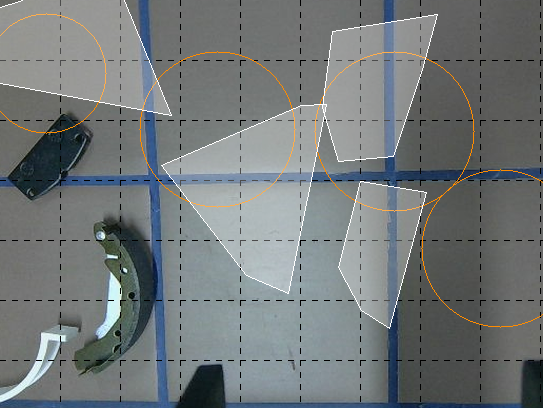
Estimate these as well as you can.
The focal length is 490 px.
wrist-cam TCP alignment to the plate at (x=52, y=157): 29.3 centimeters to the left / 5.9 centimeters up
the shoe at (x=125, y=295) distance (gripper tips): 38.8 centimeters
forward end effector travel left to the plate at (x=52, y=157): 32.9 centimeters
